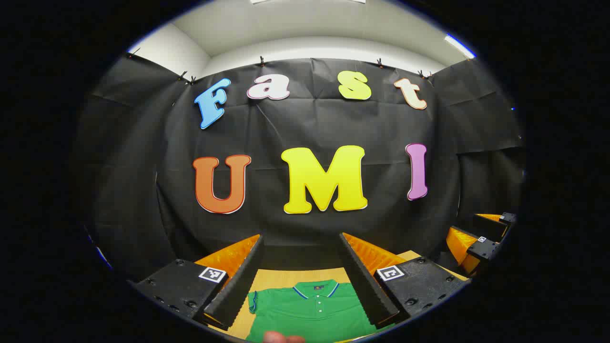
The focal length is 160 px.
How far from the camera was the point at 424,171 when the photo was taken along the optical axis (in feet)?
1.870

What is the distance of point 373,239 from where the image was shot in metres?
0.575

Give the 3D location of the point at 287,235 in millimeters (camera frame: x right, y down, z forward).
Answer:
(-70, 285, 578)

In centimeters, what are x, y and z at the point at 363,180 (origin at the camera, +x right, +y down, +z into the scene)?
(25.0, 3.0, 60.5)

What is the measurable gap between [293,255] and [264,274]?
176mm

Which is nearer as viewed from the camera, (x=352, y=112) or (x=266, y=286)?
(x=266, y=286)

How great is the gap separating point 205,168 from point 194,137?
227mm

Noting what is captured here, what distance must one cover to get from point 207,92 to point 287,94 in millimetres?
520

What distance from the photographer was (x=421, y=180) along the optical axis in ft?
1.878

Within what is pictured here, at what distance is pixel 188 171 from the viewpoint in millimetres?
598

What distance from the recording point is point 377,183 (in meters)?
0.600

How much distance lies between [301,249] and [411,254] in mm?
597

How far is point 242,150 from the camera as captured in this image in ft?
2.071

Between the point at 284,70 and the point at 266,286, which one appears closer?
the point at 266,286

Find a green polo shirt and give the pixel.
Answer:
(310,310)

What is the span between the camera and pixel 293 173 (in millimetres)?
607

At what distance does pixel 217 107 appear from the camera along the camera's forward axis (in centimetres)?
65.5

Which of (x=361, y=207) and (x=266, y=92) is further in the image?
(x=266, y=92)

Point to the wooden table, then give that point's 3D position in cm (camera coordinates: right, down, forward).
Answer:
(281,277), at (-9.9, 50.4, 51.4)
